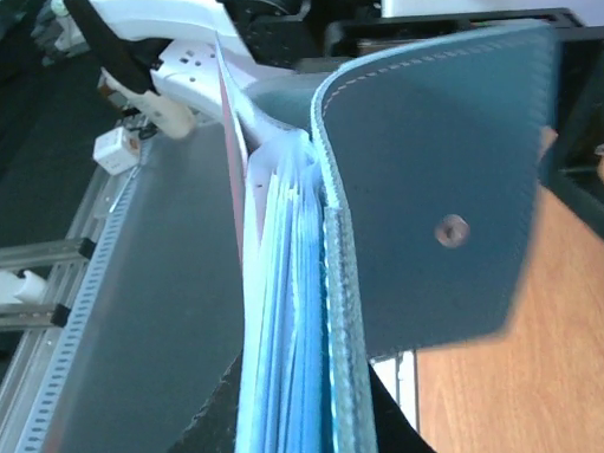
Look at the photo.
Which object lies further away from the lens, the spot at pixel (543, 209) or the spot at pixel (65, 440)? Use a full sentence.
Between the spot at pixel (543, 209) and the spot at pixel (65, 440), the more distant from the lens is the spot at pixel (65, 440).

Looking from the camera, how much further away is the spot at pixel (597, 84) than the spot at pixel (302, 244) (cm)? Use a full sentence.
Relative to the spot at pixel (302, 244), the spot at pixel (597, 84) is further back by 10 cm.

What distance is the spot at pixel (163, 261) from the camera at (cm)? Use a full sentence.
From where the picture was taken, the spot at pixel (163, 261) is about 67 cm away.

Is it the spot at pixel (541, 371) or the spot at pixel (23, 13) that's closer to the camera? Use a full sentence.
Comparing the spot at pixel (541, 371) and the spot at pixel (23, 13), the smaller distance from the camera belongs to the spot at pixel (541, 371).

Give the 3D distance separating the spot at pixel (65, 440) and the spot at pixel (541, 371). Answer in cm. Use a full sentence.
In the real scene, the spot at pixel (65, 440) and the spot at pixel (541, 371) are separated by 55 cm, point to point.

Any idea how far the spot at pixel (302, 244) is from the spot at pixel (163, 261) (cm)? Use a full sentence.
In the real scene, the spot at pixel (302, 244) and the spot at pixel (163, 261) are separated by 64 cm, point to point.

